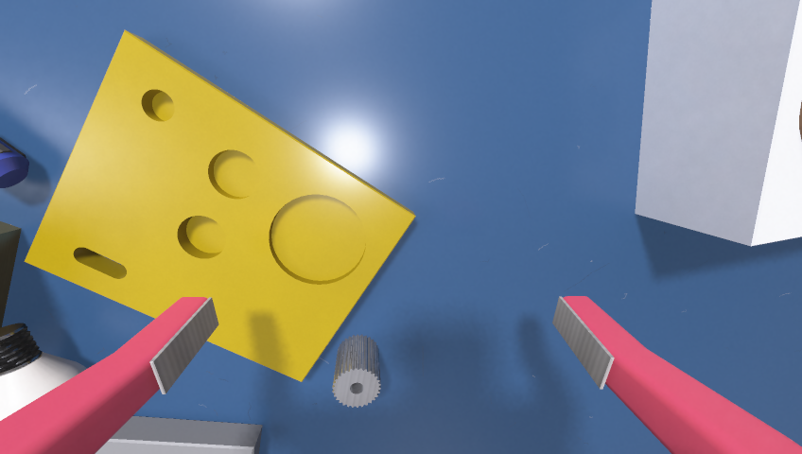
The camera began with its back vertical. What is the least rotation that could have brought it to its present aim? 73°.
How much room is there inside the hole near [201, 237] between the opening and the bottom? 0.6 cm.
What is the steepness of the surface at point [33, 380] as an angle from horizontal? 65°.
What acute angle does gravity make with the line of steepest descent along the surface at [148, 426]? 0°.
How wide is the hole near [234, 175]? 1.8 cm.
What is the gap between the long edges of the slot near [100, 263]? 0.7 cm.
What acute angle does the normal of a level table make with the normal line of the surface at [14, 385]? 46°.
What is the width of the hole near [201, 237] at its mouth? 1.8 cm.
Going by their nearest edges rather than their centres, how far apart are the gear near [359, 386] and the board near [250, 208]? 0.7 cm.
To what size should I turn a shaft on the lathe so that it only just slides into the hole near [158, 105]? 1.0 cm.
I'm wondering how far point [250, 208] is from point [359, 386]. 8.8 cm.
